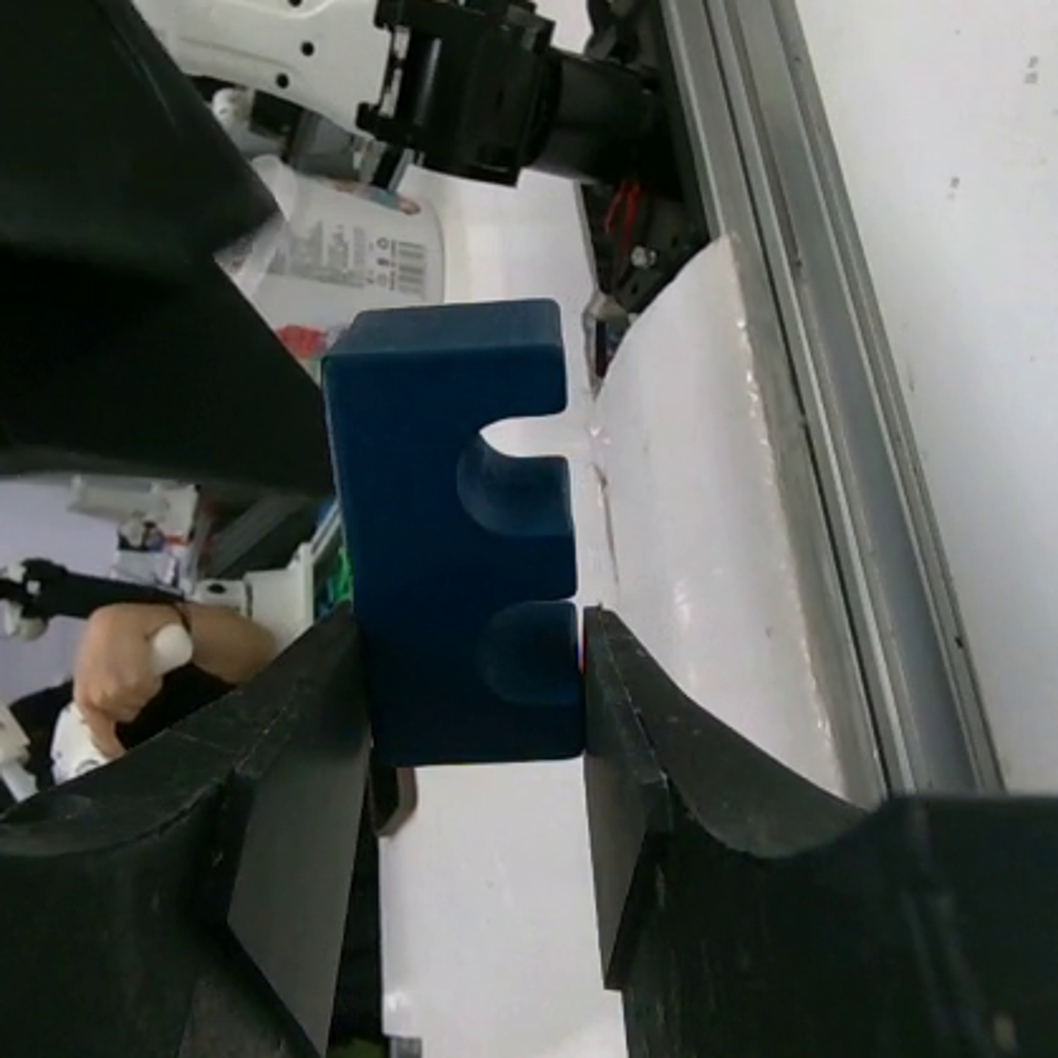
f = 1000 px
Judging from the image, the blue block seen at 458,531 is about 0.061 m long.
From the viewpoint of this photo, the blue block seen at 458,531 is 0.124 m away.
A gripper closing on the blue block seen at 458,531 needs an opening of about 0.028 m.
